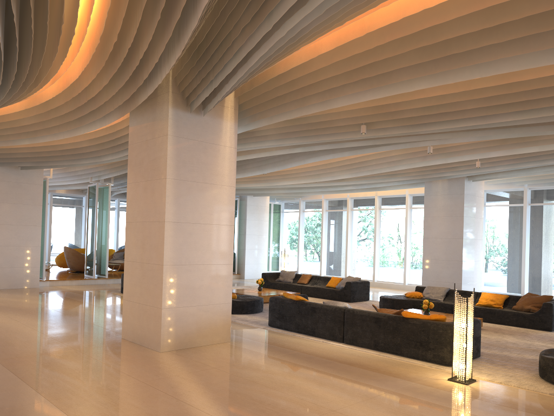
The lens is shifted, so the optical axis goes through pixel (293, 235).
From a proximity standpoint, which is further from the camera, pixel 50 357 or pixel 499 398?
pixel 50 357

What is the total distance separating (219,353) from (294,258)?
15.0m

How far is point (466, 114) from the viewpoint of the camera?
7193 mm

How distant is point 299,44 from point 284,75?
1304 millimetres

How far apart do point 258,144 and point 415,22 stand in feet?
16.3

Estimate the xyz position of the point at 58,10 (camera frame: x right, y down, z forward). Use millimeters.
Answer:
(-2812, -2692, 5743)

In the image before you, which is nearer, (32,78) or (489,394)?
(489,394)

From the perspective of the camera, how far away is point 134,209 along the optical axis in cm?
758

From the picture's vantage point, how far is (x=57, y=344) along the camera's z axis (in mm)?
7158

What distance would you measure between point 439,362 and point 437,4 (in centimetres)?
446

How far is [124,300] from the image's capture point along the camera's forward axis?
772cm

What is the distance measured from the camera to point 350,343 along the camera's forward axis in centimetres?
769

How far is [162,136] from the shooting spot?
7.02 meters

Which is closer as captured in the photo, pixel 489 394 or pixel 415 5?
pixel 415 5

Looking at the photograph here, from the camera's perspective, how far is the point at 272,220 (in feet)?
71.7

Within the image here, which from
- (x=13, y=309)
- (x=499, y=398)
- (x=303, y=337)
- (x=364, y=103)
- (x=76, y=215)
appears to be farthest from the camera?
(x=76, y=215)

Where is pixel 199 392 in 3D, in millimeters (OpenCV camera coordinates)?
(-1006, 1681, 5152)

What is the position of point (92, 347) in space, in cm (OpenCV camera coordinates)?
(-296, 164, 705)

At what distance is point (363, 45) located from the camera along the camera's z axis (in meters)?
5.46

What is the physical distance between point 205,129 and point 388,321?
13.2 ft

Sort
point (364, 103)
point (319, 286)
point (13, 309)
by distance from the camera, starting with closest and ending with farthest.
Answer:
point (364, 103) → point (13, 309) → point (319, 286)

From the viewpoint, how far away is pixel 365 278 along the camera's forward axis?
1896 cm

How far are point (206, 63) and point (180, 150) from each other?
5.19 ft
